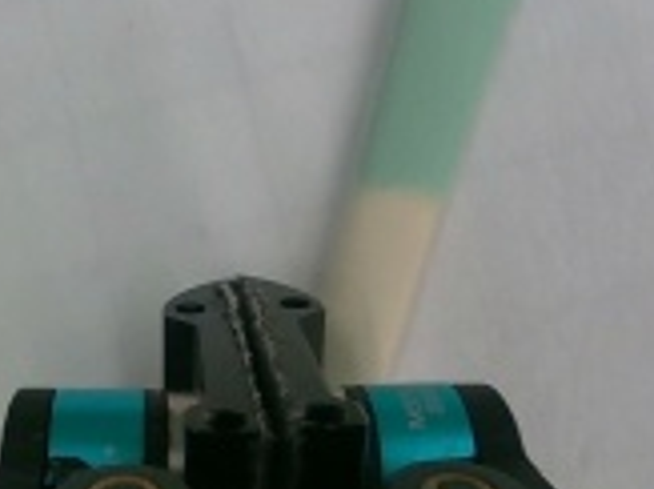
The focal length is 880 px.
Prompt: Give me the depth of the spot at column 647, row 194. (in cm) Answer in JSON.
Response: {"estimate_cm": 12.0}

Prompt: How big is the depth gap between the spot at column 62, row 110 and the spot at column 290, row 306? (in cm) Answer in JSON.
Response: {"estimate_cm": 2.3}

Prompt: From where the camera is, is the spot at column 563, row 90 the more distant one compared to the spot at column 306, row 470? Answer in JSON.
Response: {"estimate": true}

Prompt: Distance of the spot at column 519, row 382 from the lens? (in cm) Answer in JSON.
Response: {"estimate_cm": 11.5}

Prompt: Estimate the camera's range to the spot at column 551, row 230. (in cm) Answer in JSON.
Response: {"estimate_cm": 11.8}

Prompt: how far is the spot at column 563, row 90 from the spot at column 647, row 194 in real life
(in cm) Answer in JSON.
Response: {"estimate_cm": 1.7}

